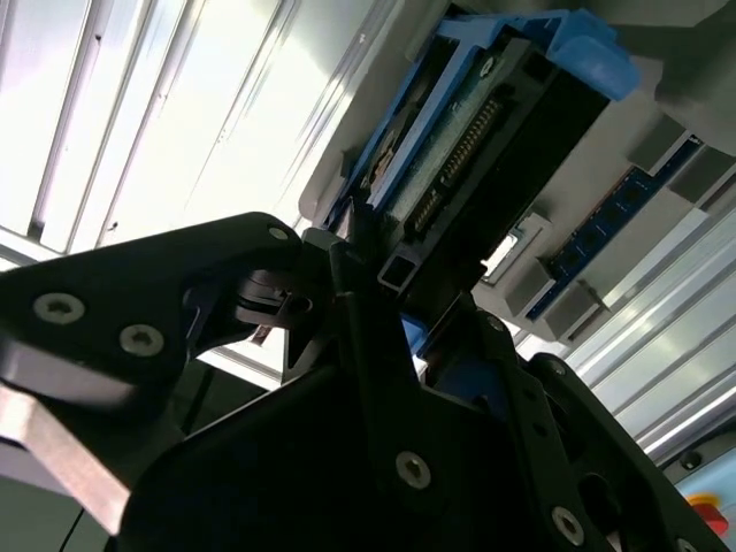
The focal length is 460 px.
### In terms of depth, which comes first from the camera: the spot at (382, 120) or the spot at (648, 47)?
the spot at (648, 47)

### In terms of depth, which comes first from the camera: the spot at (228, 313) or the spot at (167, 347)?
the spot at (167, 347)

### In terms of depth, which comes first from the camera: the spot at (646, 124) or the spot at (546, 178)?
the spot at (546, 178)

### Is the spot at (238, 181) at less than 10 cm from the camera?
no

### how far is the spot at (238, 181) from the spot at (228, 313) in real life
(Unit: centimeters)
around 18.9 cm

